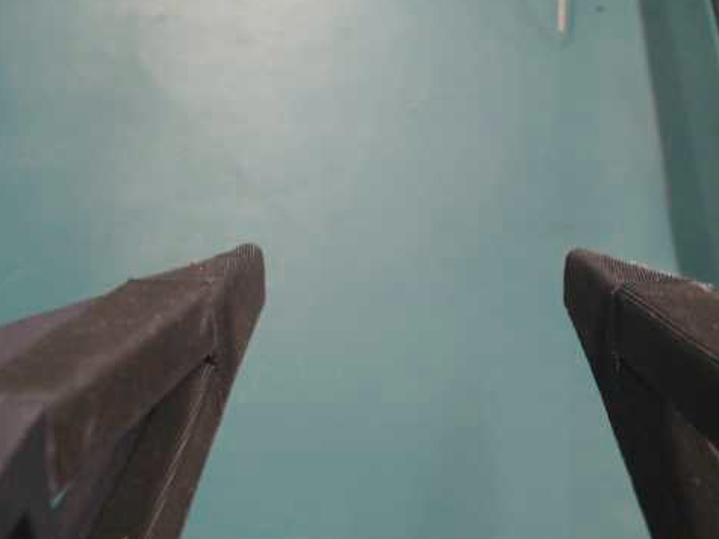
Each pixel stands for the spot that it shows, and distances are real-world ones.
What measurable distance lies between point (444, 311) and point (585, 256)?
18.9 cm

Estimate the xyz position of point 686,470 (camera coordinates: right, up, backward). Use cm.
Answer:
(4.2, -2.6, -12.5)

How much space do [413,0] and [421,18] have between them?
15 millimetres

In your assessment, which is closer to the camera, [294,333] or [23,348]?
[23,348]

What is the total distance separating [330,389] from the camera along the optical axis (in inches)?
12.63

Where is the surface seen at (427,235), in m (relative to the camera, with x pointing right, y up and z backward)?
(0.026, 0.013, -0.364)

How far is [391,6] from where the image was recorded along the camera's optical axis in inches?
18.03

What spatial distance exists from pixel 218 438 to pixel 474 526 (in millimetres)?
84

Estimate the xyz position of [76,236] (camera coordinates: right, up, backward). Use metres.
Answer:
(-0.106, 0.012, -0.364)

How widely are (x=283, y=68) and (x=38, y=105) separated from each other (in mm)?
106

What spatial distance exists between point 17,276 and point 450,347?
0.16 metres

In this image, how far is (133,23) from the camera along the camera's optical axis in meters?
0.45

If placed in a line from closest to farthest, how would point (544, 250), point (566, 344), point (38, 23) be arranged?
1. point (566, 344)
2. point (544, 250)
3. point (38, 23)

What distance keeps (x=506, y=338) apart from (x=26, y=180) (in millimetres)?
198

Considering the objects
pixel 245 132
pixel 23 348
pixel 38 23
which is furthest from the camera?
pixel 38 23

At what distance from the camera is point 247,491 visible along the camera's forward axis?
29.8 centimetres

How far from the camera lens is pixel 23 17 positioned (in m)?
0.45

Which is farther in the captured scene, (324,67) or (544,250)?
(324,67)

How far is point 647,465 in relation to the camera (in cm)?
13.0

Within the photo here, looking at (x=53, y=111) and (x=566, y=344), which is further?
(x=53, y=111)

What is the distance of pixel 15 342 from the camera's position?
0.376ft

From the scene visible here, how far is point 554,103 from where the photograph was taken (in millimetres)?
411

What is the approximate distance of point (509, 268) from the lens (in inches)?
13.91
